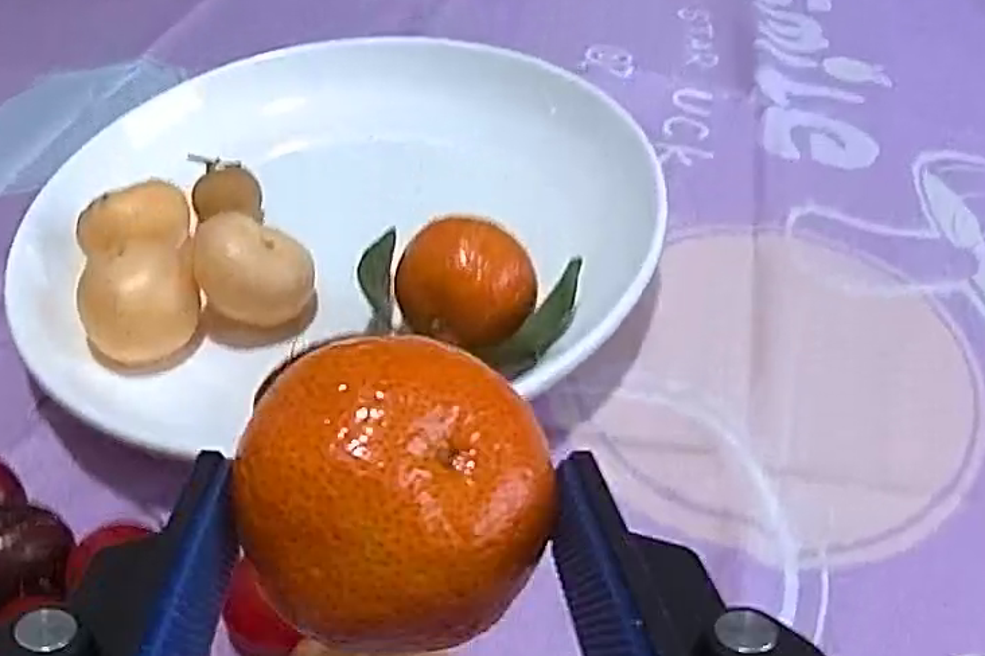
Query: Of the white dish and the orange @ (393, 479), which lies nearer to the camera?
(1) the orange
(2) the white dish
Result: (1)
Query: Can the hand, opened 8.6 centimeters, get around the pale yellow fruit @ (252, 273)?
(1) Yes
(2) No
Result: (1)
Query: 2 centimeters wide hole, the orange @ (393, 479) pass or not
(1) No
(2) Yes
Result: (1)
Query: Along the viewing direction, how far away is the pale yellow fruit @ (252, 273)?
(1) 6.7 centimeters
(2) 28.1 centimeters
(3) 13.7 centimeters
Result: (2)
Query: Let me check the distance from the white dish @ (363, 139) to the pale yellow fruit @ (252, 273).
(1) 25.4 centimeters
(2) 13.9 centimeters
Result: (2)
